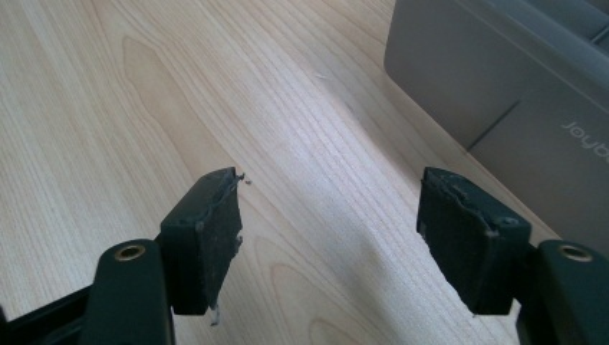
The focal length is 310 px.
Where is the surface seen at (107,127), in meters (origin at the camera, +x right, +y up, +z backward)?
(-0.112, 0.026, -0.177)

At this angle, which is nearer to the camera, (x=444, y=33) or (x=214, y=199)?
(x=214, y=199)

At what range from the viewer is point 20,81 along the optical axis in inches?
7.57

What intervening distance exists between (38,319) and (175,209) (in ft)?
0.106

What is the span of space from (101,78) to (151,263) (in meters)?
0.175

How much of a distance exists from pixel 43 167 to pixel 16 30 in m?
0.110

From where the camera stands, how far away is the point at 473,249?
7.2cm

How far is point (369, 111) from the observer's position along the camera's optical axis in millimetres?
173

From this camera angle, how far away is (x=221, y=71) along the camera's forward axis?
187 millimetres

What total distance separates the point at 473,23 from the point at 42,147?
0.220 m

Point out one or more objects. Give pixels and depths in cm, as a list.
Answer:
- grey tray [501, 79]: 11.4 cm

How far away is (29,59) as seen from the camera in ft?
0.650

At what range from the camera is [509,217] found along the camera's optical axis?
6.8 centimetres

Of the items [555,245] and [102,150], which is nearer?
[555,245]

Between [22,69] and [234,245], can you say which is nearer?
[234,245]

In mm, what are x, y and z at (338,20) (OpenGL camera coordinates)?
(22, 96, -197)

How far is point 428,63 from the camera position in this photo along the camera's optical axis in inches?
5.63

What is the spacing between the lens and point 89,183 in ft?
0.542
